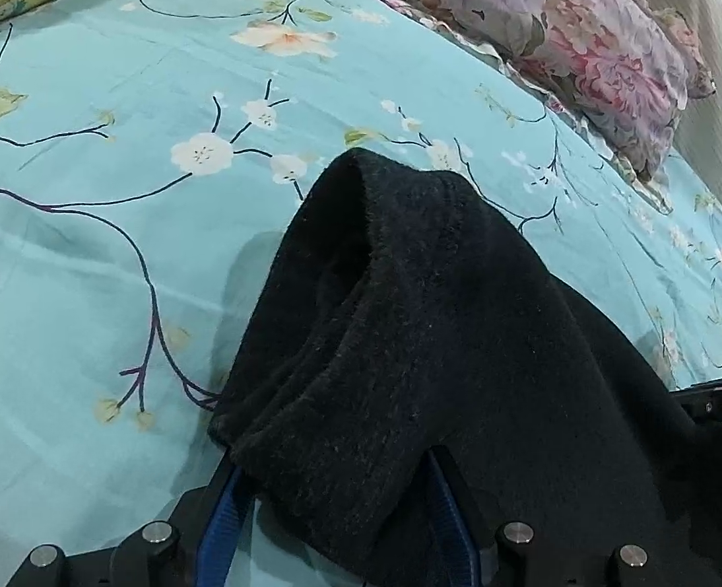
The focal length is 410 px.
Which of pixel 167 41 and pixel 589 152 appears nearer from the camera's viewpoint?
pixel 167 41

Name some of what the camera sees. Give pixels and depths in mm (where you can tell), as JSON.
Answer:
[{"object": "purple flower pillow", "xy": [565, 30]}, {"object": "black pants", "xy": [453, 367], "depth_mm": 123}, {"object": "bed", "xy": [51, 274], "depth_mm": 109}]

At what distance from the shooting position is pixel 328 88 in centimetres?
22.5

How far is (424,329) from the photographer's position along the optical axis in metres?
0.113

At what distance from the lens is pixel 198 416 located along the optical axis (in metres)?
0.112

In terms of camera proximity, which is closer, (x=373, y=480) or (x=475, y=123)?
(x=373, y=480)

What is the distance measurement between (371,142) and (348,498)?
6.96 inches

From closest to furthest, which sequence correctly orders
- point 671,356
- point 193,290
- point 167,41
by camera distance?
point 193,290 → point 167,41 → point 671,356

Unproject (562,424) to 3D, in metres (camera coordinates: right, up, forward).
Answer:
(0.080, -0.048, 0.140)

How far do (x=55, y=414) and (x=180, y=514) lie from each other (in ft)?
0.183

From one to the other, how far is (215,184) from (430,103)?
0.179 meters

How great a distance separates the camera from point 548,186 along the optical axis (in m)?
0.285

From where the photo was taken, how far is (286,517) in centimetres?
10.6

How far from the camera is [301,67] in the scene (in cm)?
22.7

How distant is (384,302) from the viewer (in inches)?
4.18

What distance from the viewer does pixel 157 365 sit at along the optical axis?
0.113 m

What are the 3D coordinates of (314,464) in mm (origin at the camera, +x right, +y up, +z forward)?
(-12, -43, 96)

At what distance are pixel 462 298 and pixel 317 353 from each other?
51mm
